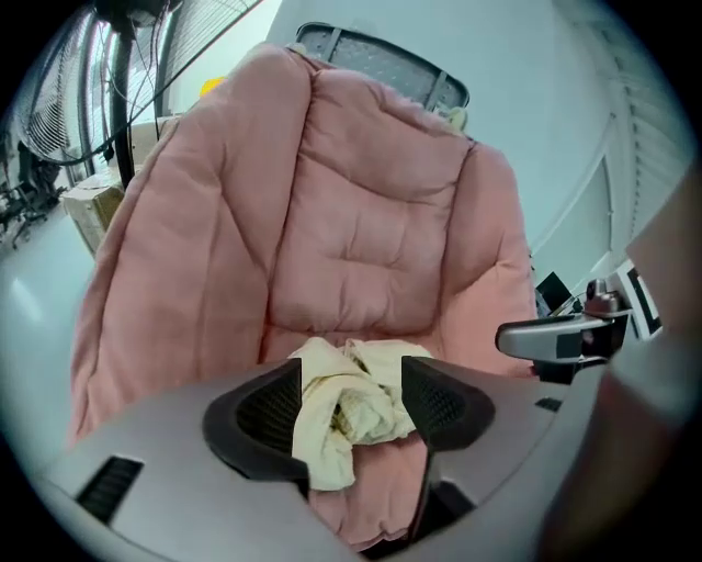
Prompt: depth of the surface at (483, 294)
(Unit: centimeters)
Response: 28.5 centimeters or so.

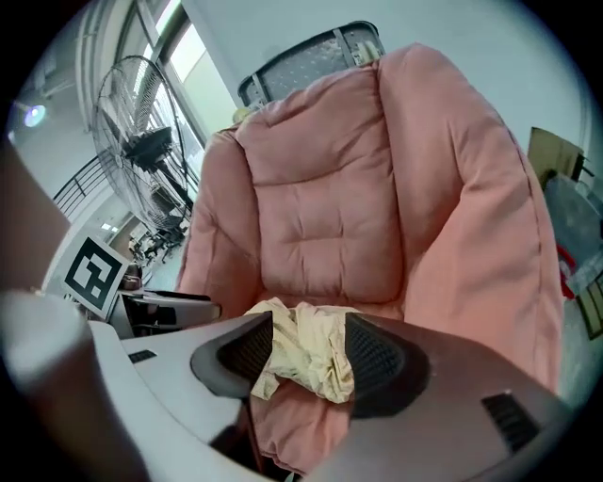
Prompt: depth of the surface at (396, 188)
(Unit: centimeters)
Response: 21.8 centimeters or so.

